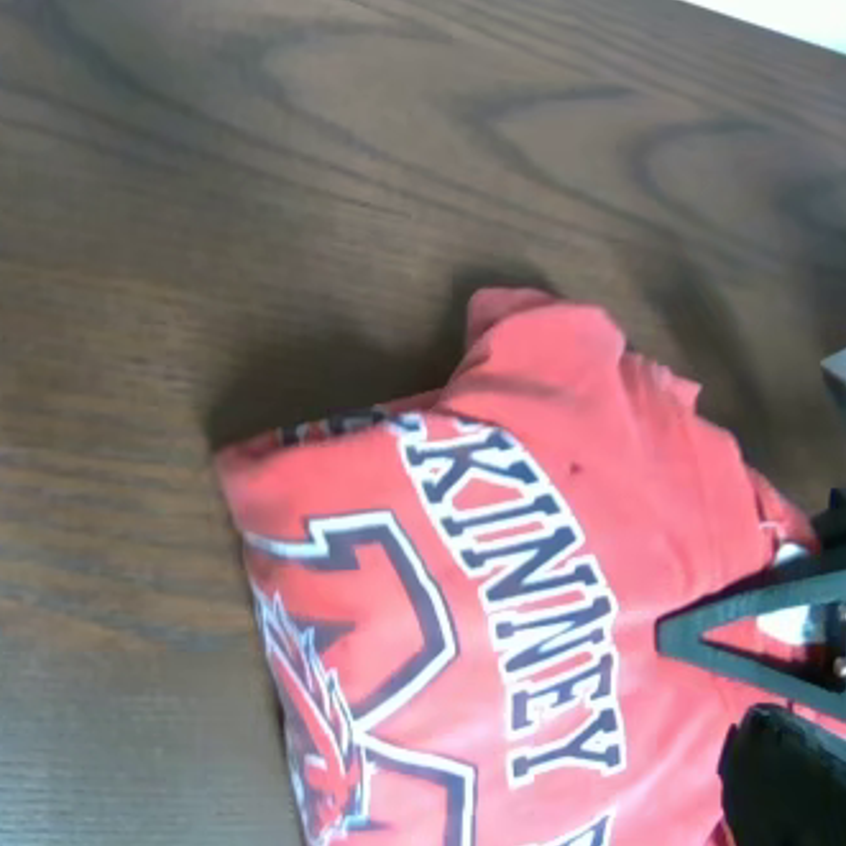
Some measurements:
For the red shirt seen at (x=486, y=522), what's the left/right correction for the gripper? No need to be exact.
Answer: Right by 5 cm
Would moving the gripper 30 cm in its pointing direction leave it still before the red shirt seen at (x=486, y=522)?
Answer: No
